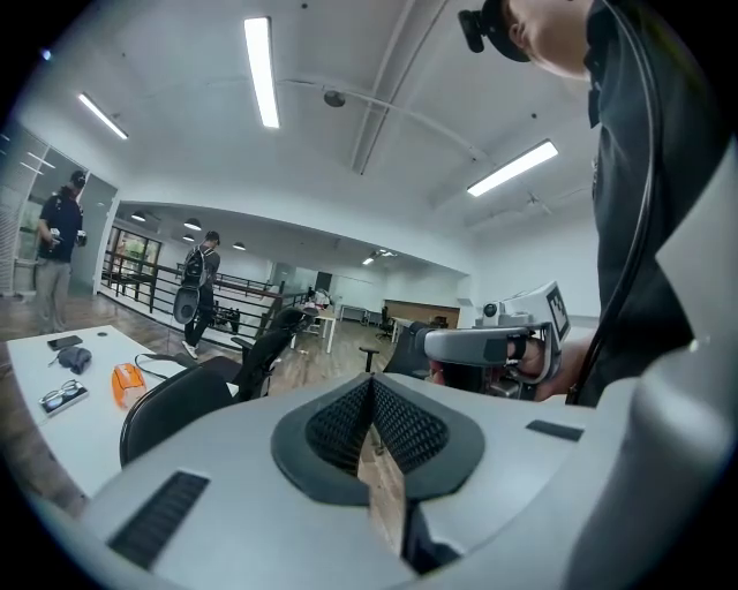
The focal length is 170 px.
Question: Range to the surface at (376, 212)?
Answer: 2.813 metres.

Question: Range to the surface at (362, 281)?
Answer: 5.558 metres.

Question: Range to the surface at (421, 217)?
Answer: 3.039 metres.

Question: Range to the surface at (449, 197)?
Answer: 2.652 metres.

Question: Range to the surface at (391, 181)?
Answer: 2.836 metres.

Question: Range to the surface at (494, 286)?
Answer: 2.865 metres.

